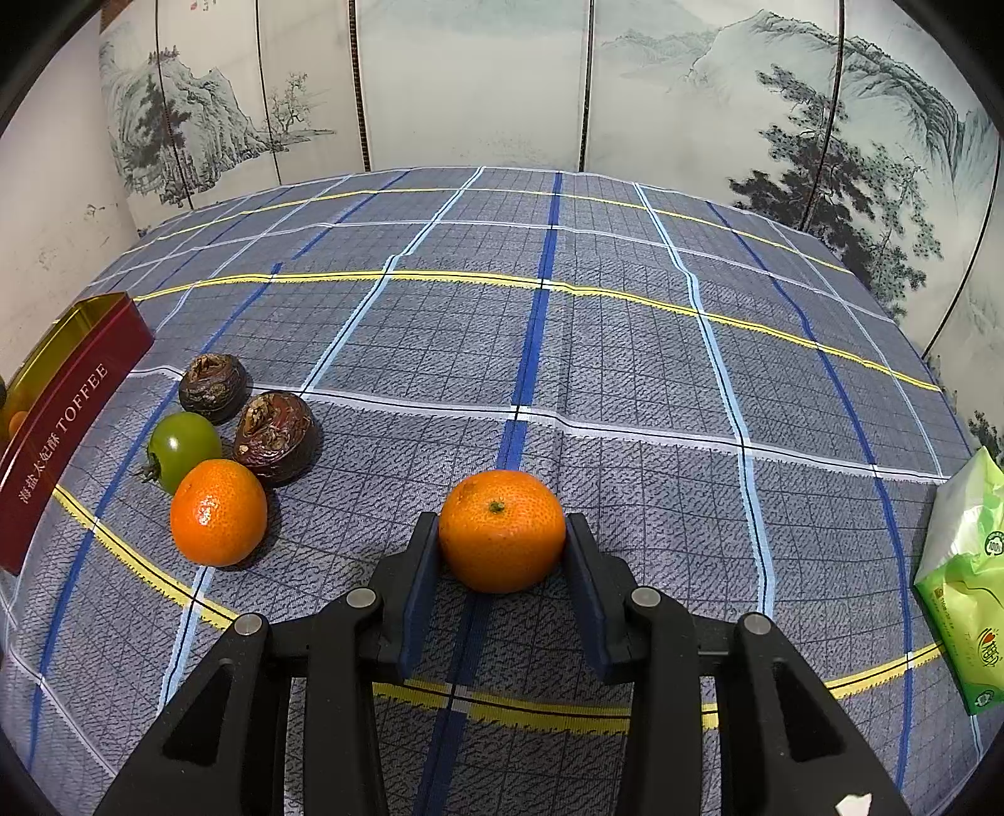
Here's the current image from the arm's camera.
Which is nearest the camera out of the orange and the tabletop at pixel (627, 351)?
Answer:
The orange.
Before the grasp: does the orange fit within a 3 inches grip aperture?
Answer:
Yes.
